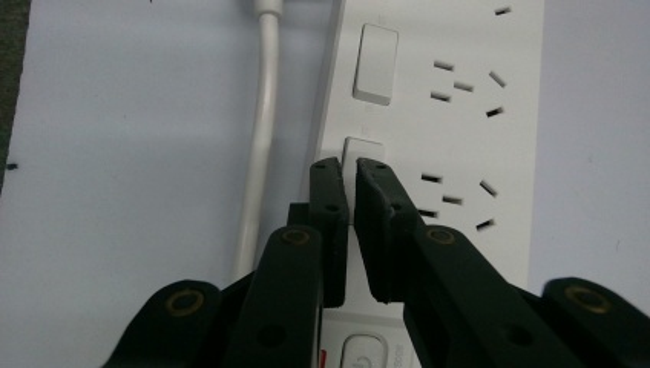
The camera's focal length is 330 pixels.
Input: Tell me if the surface at column 262, row 295 is beyond 10 cm from the camera. Return a boolean.
Output: false
Input: What's the z-distance of the surface at column 610, row 72 from the camera (centimeters)? Roughly is fine.
Output: 17
Input: So how far away from us is the surface at column 476, row 43 in this picture (centimeters)? Roughly is fine.
Output: 13
Input: How far away does the surface at column 298, row 272 sit from the point where this was shot (centimeters)? Roughly is fine.
Output: 6
Input: Compute the depth of the surface at column 143, row 48 in camera coordinates. Measure in centimeters. Roughly is fine.
Output: 13
